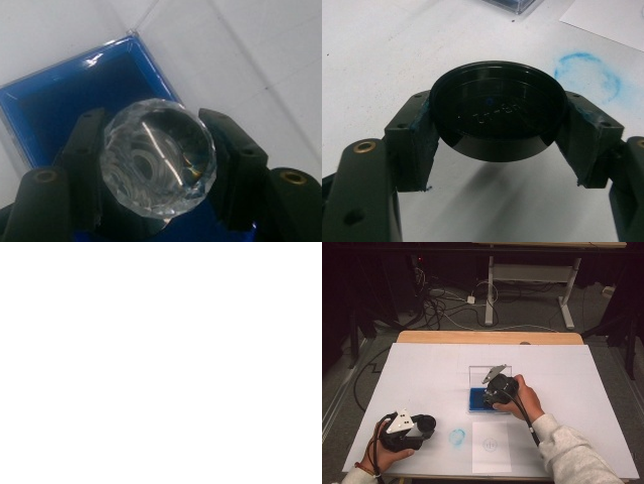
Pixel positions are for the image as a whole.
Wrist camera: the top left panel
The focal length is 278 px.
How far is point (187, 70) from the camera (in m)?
0.179
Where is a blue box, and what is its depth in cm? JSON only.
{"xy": [51, 108], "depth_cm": 13.8}
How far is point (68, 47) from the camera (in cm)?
16.6
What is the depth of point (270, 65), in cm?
19.4
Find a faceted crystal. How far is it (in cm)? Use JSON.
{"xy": [156, 157], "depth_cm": 8.6}
